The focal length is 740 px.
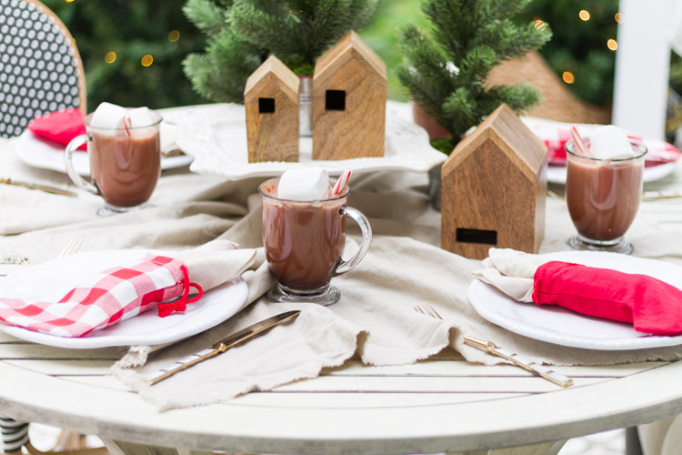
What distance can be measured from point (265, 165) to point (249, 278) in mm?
271

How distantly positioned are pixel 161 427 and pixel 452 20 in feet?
2.94

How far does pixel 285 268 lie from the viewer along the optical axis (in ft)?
3.20

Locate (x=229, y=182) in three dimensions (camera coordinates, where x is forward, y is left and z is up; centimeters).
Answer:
(136, 20, 8)

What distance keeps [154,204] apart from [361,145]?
0.40m

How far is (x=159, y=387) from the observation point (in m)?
0.76

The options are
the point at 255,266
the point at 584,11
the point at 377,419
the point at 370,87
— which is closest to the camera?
the point at 377,419

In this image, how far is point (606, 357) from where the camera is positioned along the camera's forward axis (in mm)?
839

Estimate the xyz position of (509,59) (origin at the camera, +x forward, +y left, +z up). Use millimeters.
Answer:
(1329, -303, 301)

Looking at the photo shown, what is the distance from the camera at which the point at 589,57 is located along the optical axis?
312cm

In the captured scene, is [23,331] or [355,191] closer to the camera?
[23,331]

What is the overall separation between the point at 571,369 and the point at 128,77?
2915mm

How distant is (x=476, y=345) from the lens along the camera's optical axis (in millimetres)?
865

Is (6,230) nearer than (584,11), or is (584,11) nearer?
(6,230)

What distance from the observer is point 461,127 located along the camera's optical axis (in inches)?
53.0

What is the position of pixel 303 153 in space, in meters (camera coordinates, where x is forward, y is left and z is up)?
(1.34, 0.07, 0.13)

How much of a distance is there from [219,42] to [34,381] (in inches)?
32.9

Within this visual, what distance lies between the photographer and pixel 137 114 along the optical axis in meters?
1.29

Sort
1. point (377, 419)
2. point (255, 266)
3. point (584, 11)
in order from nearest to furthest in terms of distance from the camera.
point (377, 419) → point (255, 266) → point (584, 11)

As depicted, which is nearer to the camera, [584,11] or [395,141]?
[395,141]

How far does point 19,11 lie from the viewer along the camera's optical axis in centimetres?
197

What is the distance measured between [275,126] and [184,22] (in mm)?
2354

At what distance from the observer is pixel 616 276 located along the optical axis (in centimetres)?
90
